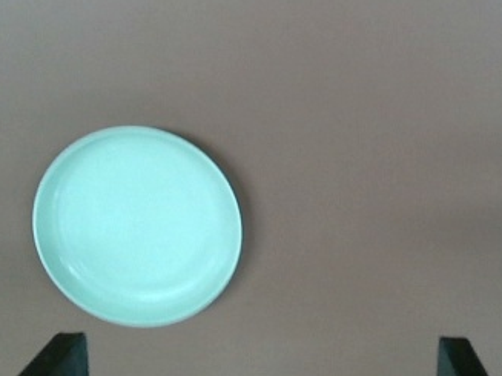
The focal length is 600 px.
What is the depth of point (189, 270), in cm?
59.1
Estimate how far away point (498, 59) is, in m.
0.564
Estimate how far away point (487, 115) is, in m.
0.575
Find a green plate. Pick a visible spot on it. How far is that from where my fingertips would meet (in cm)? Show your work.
Where the fingertips would meet: pixel (268, 350), depth ≈ 16.4 cm
Green plate: pixel (137, 226), depth ≈ 58.3 cm
Ahead = object depth - fingertip depth = 58.3 - 16.4 = 41.9 cm
Right of the fingertips ≈ -15.6 cm
Down from the fingertips ≈ 3.1 cm
Total distance = √(ahead² + right² + down²) = √(41.9² + (-15.6)² + 3.1²) = 44.8 cm
